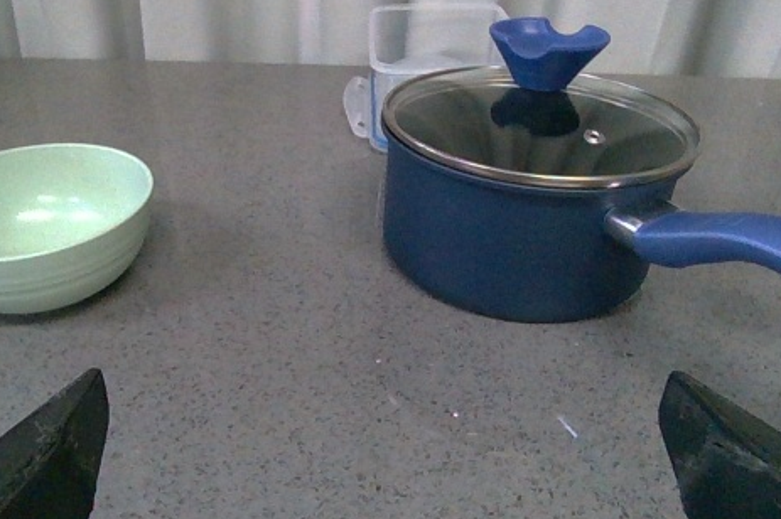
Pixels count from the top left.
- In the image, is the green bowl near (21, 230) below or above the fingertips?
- The green bowl near (21, 230) appears above the fingertips in the image.
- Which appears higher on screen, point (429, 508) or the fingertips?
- In the frame, the fingertips appear higher than point (429, 508).
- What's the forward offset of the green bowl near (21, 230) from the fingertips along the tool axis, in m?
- That'd be 0.291 m.
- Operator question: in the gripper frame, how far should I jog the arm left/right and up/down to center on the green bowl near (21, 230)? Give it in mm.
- The in-plane displacement from the gripper axis to the green bowl near (21, 230) amounts to 195 mm left and 137 mm down.
